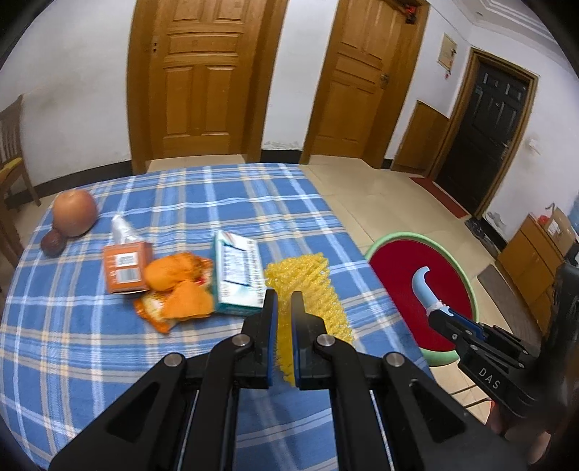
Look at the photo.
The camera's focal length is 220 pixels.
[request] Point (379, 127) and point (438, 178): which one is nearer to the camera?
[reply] point (379, 127)
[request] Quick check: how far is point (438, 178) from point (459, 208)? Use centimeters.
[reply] 57
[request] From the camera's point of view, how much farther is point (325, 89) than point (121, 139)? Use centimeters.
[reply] 33
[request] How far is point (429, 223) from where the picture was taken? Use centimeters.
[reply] 157
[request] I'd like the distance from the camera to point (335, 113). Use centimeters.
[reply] 179
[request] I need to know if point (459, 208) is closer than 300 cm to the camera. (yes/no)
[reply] Yes.
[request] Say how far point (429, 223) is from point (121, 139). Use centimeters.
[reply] 238
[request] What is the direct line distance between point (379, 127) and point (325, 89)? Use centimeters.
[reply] 85
